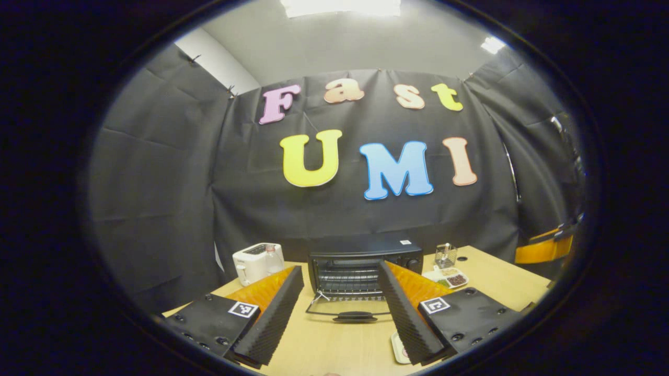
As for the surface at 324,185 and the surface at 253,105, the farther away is the surface at 253,105.
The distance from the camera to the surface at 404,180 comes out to 0.781 metres.
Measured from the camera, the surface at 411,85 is 0.838 metres away.
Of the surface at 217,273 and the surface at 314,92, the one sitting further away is the surface at 314,92.
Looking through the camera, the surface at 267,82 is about 1.982 metres away.
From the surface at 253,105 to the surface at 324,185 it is 0.884 metres.
